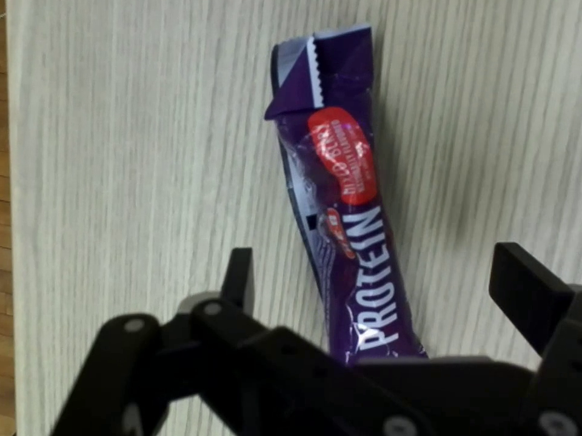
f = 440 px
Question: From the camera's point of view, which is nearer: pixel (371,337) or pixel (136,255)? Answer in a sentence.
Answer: Between pixel (136,255) and pixel (371,337), the nearer to the camera turns out to be pixel (371,337).

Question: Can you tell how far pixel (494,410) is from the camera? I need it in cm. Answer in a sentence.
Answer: The camera depth at pixel (494,410) is 8.3cm.

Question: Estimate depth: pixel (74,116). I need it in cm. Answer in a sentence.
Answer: Looking through the camera, pixel (74,116) is about 20.8cm away.

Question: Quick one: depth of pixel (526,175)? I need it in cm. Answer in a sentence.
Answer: The range from the camera to pixel (526,175) is 18.0cm.

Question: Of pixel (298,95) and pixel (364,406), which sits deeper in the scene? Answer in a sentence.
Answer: Comparing pixel (298,95) with pixel (364,406), the object at greater depth is pixel (298,95).

